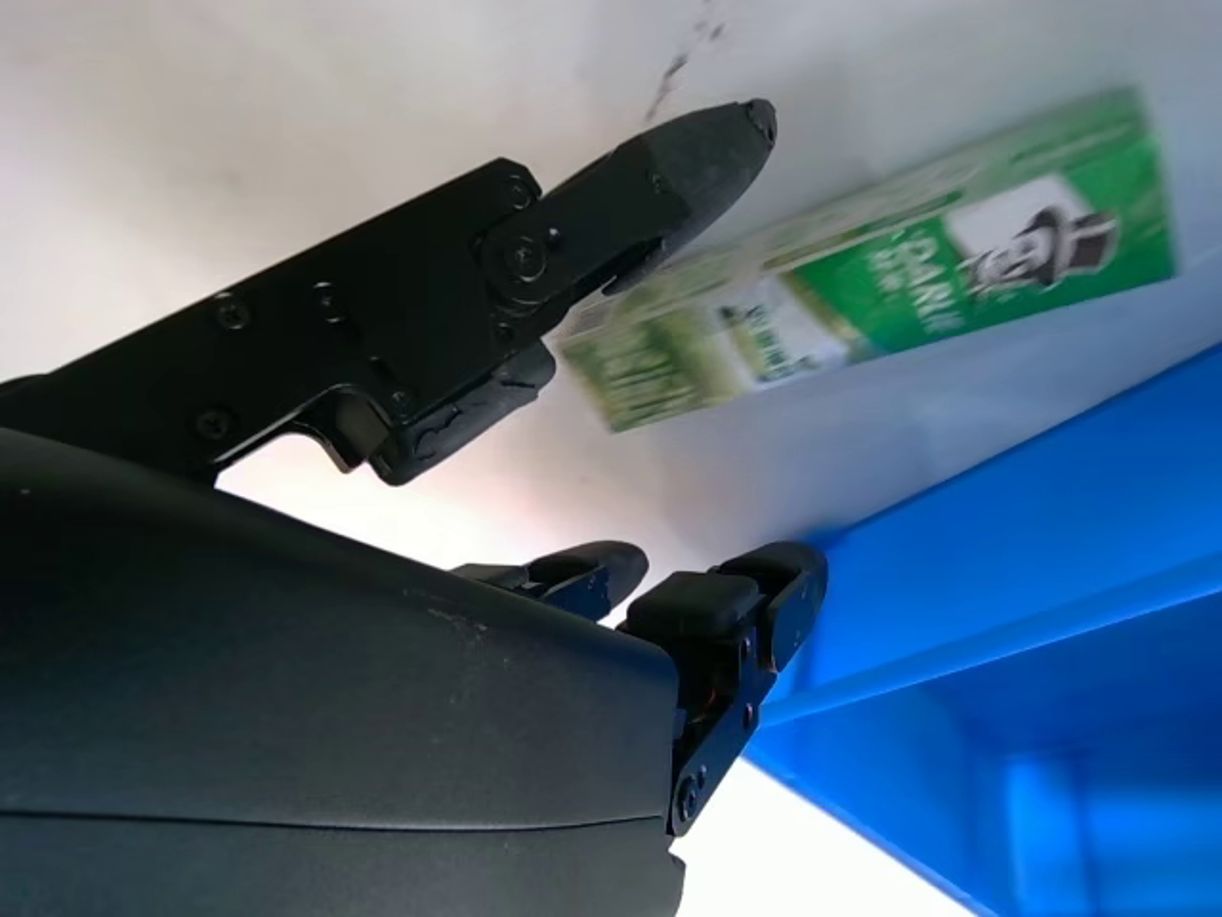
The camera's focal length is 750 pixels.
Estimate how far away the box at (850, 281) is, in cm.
16.6
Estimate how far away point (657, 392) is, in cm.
20.5
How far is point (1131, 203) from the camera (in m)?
0.145
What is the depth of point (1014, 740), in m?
0.274
